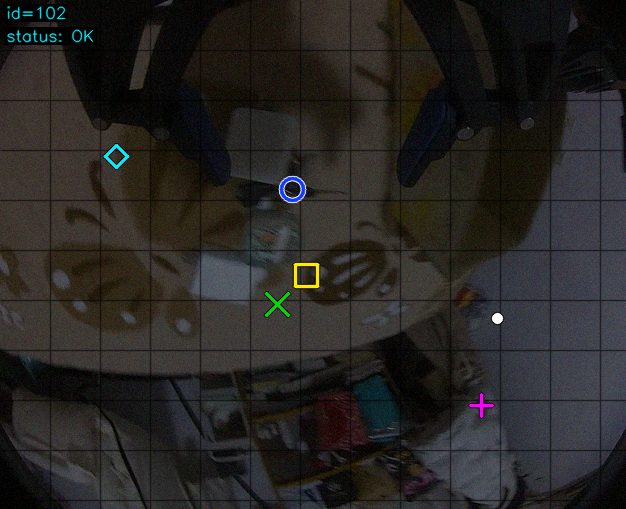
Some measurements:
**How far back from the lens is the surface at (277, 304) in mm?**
304

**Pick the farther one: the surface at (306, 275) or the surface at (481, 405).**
surface at (481, 405)

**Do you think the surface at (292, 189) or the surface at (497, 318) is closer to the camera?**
surface at (292, 189)

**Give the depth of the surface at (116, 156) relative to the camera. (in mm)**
129

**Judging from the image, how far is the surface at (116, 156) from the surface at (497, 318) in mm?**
1502

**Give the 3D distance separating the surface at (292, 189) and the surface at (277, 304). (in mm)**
170

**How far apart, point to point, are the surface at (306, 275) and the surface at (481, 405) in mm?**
1015

